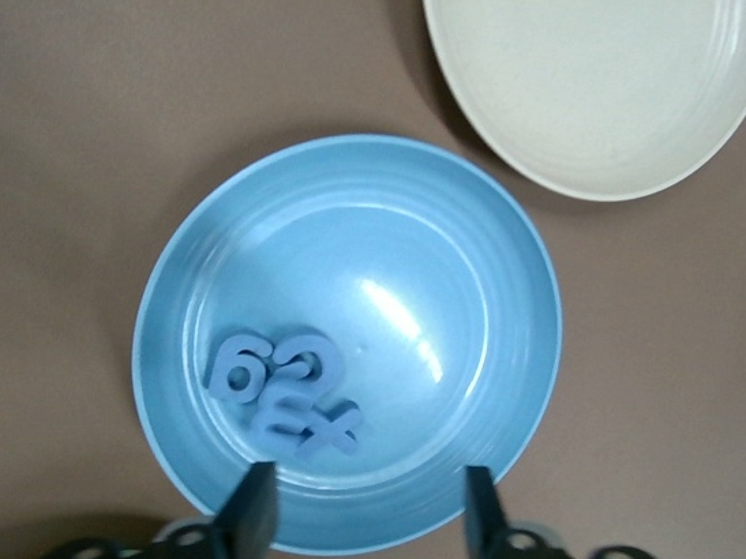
I want to know how far the blue plate near (379, 244) is from the camera.
252 millimeters
Is the gripper lined up with the blue plate near (379, 244) to within 34 millimeters?
nope
